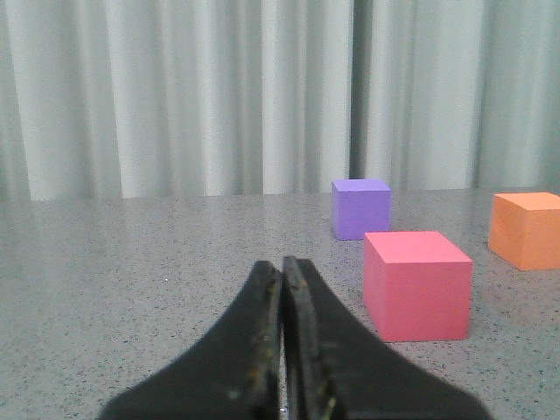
Input: Suppose someone exchanges the positions of the orange block at (x=523, y=236) and the purple block at (x=360, y=200); where would the orange block at (x=523, y=236) sit relative to the purple block at (x=360, y=200) in the photo, right or left? Format: JSON
Output: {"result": "left"}
Input: If the purple block at (x=360, y=200) were packed so it is in the same image column as the orange block at (x=523, y=236), would that mean pushing it left? Format: JSON
Output: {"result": "no"}
Input: Making a collage where they overlap and the real depth order is kept, which of the pinkish-red block at (x=416, y=273) or the purple block at (x=360, y=200) goes in front? Format: JSON
Output: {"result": "the pinkish-red block"}
Input: One statement says the pinkish-red block at (x=416, y=273) is right of the image centre; another says it is left. Which should be rejected, the second or the first? Format: JSON
Output: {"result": "the second"}
Input: If a grayscale depth render shows close things white and distant things black, which would be blacker, the purple block at (x=360, y=200) or the pinkish-red block at (x=416, y=273)? Format: JSON
Output: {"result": "the purple block"}
